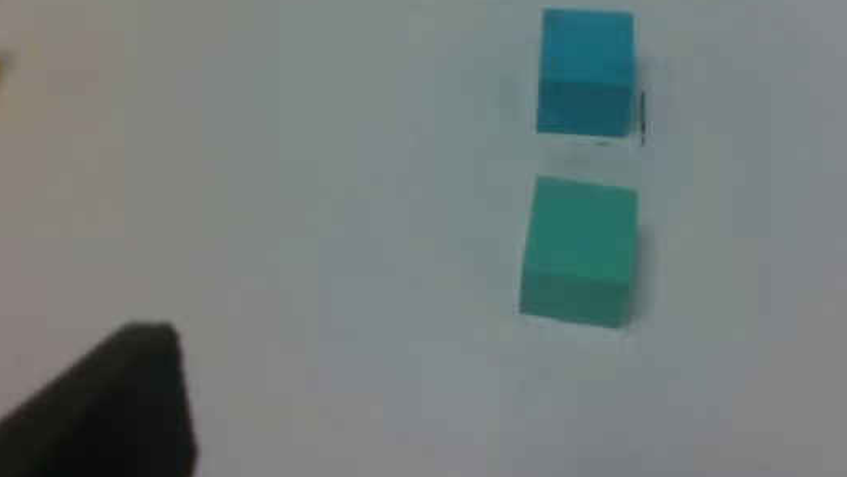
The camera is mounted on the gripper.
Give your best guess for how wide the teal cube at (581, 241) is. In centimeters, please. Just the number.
4
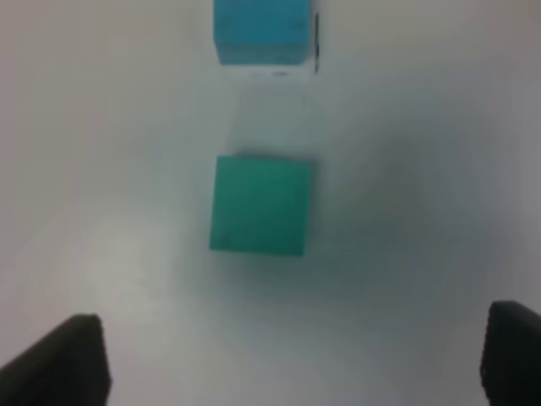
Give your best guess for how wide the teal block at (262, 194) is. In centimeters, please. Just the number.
4
